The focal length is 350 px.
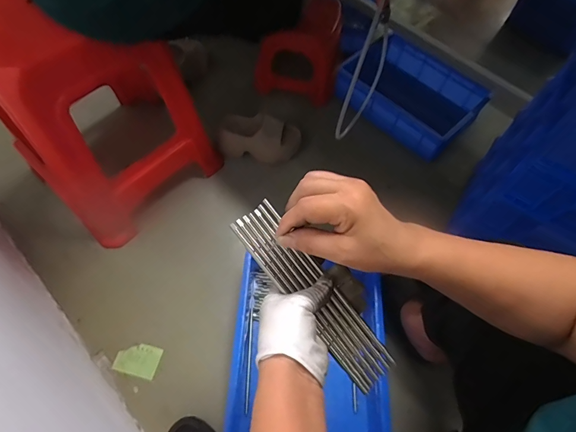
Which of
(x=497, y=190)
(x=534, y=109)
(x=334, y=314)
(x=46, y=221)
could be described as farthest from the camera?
(x=46, y=221)

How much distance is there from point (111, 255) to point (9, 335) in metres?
0.342

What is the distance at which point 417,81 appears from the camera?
1267mm

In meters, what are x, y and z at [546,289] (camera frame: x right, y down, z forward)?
(0.237, 0.067, 0.327)

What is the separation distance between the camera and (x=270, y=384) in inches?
11.65

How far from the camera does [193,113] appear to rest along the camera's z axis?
0.842 m

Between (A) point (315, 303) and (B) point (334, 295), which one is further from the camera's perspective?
(B) point (334, 295)

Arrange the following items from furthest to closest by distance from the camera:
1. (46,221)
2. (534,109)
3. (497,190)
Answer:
(46,221)
(534,109)
(497,190)

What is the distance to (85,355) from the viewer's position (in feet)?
2.467

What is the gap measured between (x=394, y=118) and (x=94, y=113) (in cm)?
91.9

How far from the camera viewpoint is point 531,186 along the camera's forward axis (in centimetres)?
59.4

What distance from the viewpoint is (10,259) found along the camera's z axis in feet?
2.558

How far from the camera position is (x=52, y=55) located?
59.6 centimetres

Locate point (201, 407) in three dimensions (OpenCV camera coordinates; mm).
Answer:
(-190, 418, 775)

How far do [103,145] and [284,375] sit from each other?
1.111 metres

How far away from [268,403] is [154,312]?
641 millimetres

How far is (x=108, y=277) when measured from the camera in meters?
0.857

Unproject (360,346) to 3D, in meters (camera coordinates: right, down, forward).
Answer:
(0.076, 0.138, 0.375)

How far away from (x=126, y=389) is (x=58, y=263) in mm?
346

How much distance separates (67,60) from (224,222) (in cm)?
49.3

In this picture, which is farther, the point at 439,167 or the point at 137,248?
the point at 439,167

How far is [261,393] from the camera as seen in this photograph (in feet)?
0.968

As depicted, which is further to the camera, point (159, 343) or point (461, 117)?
point (461, 117)
